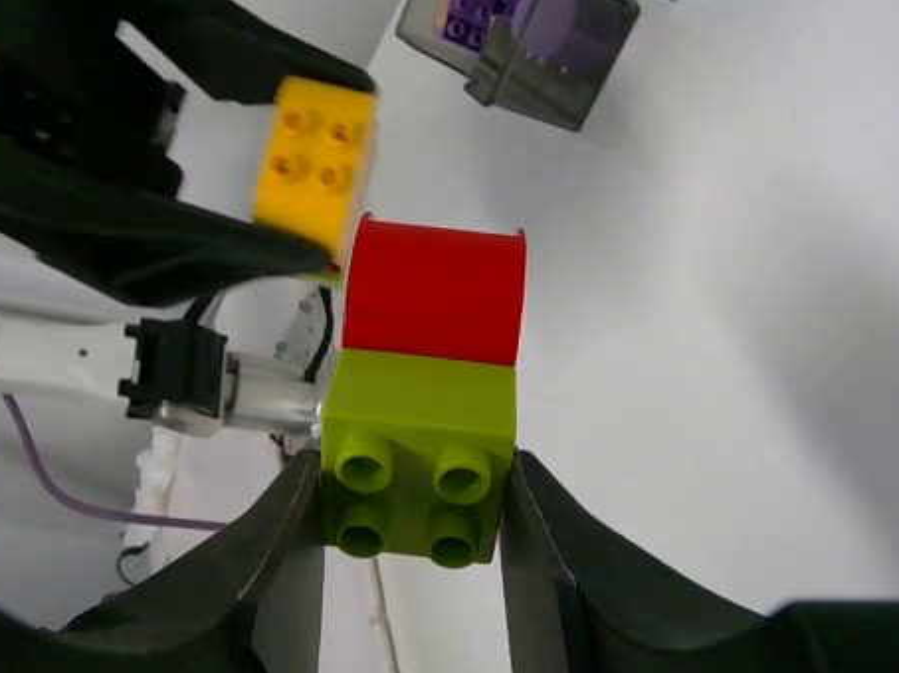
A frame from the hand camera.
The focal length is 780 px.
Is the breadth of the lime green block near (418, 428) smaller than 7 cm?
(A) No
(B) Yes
(B) Yes

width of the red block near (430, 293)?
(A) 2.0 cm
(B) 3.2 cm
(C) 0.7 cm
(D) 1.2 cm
(B) 3.2 cm

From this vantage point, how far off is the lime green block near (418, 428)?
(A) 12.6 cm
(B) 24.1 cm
(A) 12.6 cm

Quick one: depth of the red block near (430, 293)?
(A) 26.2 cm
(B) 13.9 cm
(B) 13.9 cm

